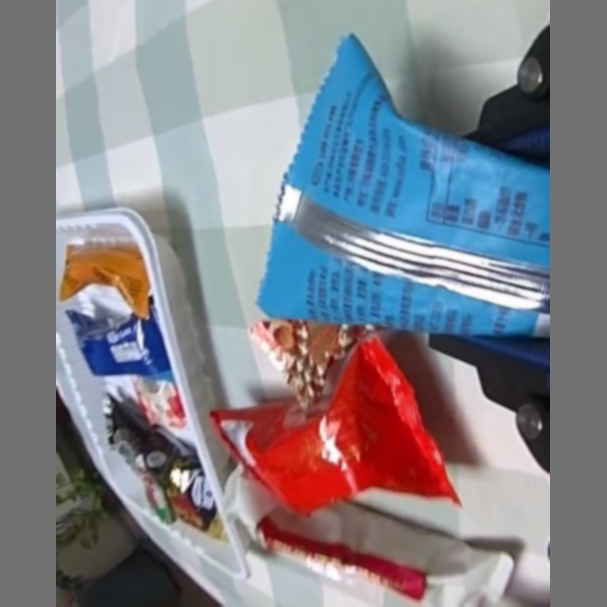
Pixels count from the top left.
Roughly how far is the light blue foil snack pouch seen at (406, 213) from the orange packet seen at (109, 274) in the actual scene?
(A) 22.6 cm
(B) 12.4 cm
A
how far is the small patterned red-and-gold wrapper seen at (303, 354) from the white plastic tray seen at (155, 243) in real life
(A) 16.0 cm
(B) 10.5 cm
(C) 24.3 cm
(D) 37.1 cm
B
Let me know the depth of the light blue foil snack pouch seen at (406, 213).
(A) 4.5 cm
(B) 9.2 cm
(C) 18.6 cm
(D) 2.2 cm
B
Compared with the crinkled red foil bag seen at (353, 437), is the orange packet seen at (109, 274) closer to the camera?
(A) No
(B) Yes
A
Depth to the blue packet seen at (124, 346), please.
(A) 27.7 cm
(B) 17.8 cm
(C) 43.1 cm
A
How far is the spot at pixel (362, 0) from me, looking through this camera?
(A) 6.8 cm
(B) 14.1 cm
B
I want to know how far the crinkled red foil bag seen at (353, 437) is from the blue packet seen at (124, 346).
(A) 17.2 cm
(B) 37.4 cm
A
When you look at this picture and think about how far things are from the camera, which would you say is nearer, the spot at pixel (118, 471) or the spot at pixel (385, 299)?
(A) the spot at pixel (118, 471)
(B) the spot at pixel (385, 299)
B
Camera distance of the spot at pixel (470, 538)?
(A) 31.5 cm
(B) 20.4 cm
B
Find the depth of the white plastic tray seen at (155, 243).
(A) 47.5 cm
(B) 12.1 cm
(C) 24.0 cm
C
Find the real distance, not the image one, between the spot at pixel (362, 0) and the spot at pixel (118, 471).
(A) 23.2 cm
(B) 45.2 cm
B
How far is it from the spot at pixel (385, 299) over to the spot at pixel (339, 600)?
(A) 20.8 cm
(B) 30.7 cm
B
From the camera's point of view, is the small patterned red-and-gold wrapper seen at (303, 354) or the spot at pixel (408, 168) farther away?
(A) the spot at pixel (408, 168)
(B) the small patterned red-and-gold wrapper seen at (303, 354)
B
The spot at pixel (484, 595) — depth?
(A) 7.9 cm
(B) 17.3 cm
B
